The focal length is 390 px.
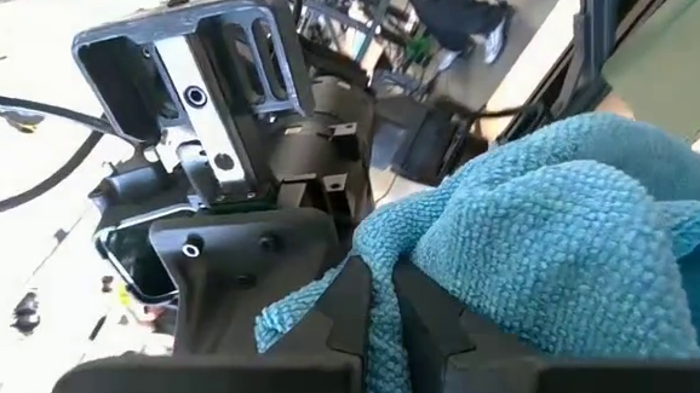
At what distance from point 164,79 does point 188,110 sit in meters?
0.011

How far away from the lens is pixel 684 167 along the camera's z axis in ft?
0.348

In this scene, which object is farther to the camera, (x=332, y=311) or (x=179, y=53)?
(x=179, y=53)

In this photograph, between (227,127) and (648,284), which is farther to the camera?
(227,127)

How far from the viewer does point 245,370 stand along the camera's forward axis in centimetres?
3.5

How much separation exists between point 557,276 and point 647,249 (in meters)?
0.017

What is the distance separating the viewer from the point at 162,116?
119mm

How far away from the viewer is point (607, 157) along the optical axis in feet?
0.325

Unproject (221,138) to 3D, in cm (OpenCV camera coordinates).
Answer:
(-3.8, -1.7, 11.5)

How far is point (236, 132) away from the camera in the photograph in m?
0.115

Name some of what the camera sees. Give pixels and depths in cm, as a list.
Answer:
- cloth (378, 276): 9.1 cm

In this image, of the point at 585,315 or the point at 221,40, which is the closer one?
the point at 585,315

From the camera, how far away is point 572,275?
0.266 feet

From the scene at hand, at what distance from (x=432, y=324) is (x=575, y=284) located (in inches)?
1.39

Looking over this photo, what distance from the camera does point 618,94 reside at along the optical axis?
35.0 cm

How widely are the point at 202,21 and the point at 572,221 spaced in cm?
10.0

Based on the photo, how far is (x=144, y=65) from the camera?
10.9cm

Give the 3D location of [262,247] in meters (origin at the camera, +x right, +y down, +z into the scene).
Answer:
(-0.026, 0.015, 0.115)
